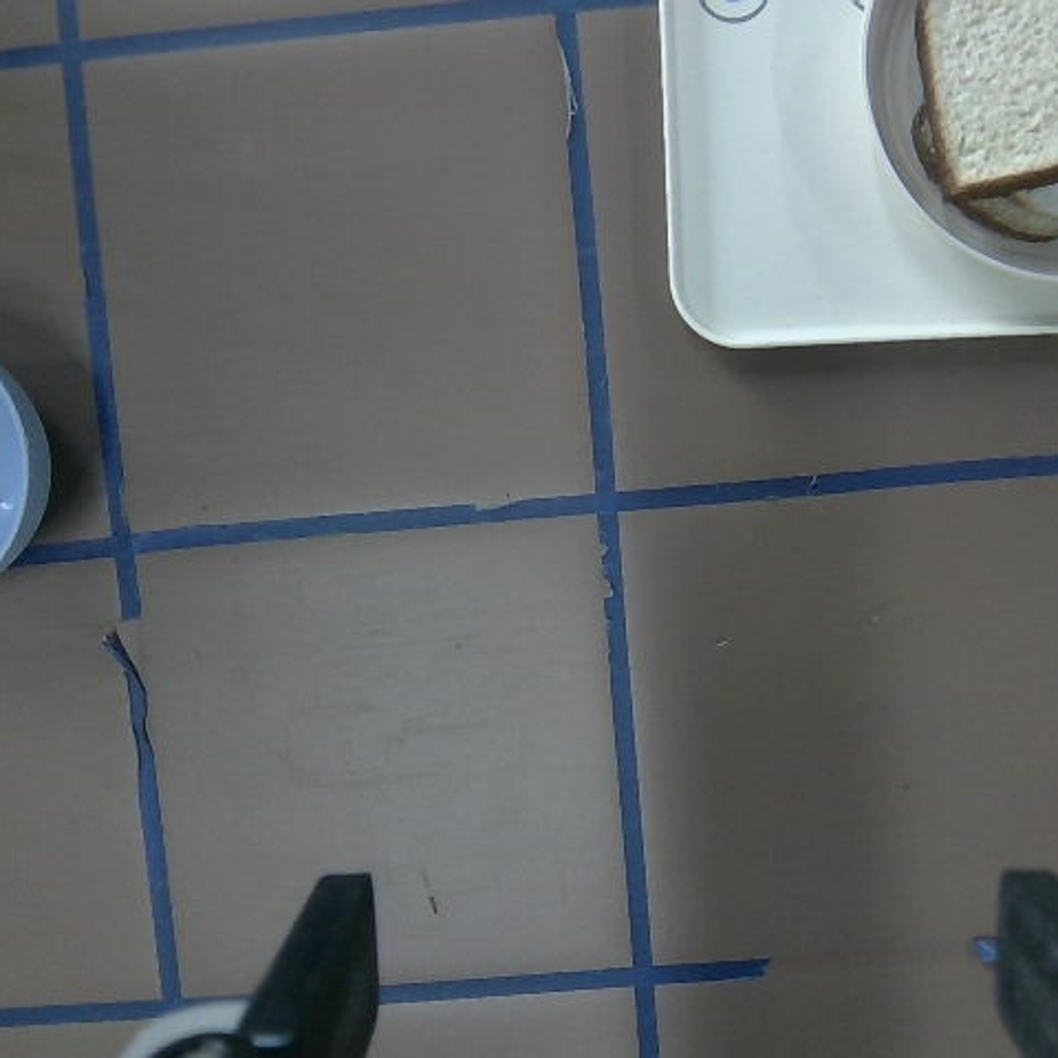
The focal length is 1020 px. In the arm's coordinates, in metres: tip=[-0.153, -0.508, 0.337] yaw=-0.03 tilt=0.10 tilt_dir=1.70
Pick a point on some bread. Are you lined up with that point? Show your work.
Bread: pixel (1045, 89)
Where the gripper would land: (642, 639)
Error right in the picture ≈ 0.173 m
Error up in the picture ≈ 0.237 m
Picture right, in the arm's axes = (cos(yaw), sin(yaw)) = (cos(-0.03), sin(-0.03)) = (1.000, -0.030)
Picture up, in the arm's axes = (-sin(yaw), cos(yaw)) = (0.030, 1.000)
Move = error right · picture right + error up · picture up = 0.173 · (1.000, -0.030) + 0.237 · (0.030, 1.000) = (0.180, 0.232) m
Goal = tip + move = (-0.153, -0.508) + (0.180, 0.232) = (0.027, -0.276) m
Distance to move = √(0.180² + 0.232²) = 0.294 m
Lined up (within 0.02 m)? 0.294 ≥ 0.02, so no
